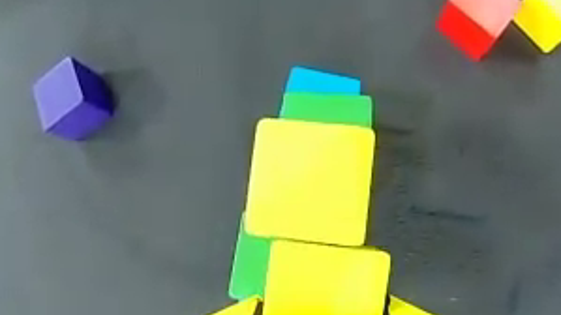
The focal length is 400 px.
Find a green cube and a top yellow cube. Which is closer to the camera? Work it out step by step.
Green cube: at (299, 105), depth ≈ 12.7 cm
Top yellow cube: at (554, 6), depth ≈ 17.2 cm
Compare the depths: 12.7 < 17.2
Closer to the camera: green cube
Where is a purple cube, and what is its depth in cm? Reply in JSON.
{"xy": [74, 100], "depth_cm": 16.3}
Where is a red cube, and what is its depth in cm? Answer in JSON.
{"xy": [475, 15], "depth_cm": 17.2}
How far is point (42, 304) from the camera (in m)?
0.17
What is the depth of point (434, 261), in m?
0.18
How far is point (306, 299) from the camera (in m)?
0.09
